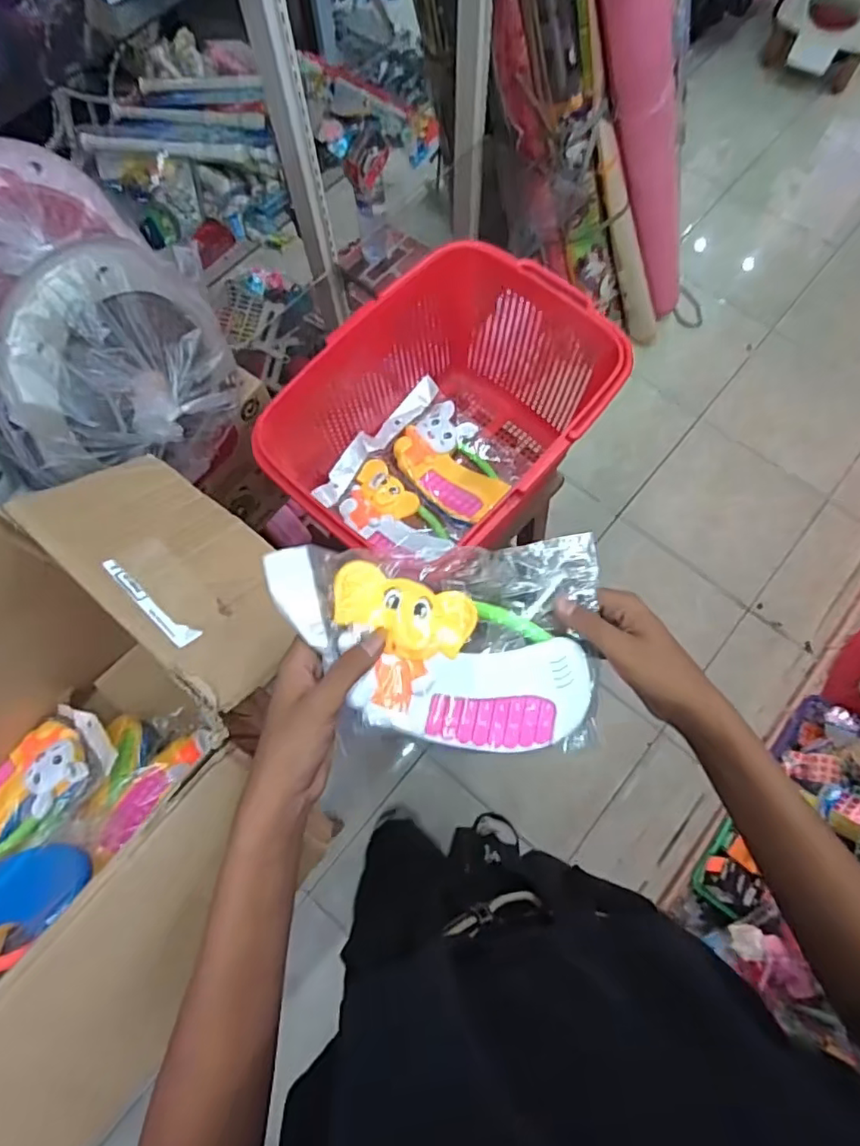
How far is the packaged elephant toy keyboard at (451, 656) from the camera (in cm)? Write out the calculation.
Opposite edges: (268, 591), (599, 579)
Actual size ≈ 24.0 cm
Apparent size = √((599 - 268)² + (591 - 579)²) = 331 px
Focal length ≈ 580 px
Depth = focal length × actual size / apparent size = 580 × 24.0 / 331 = 42.1 cm
